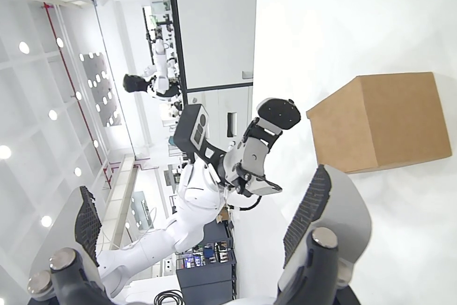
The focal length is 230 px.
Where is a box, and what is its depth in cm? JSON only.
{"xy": [380, 121], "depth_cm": 19.2}
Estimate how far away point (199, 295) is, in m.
4.302
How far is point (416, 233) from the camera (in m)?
0.231
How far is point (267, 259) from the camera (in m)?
2.564
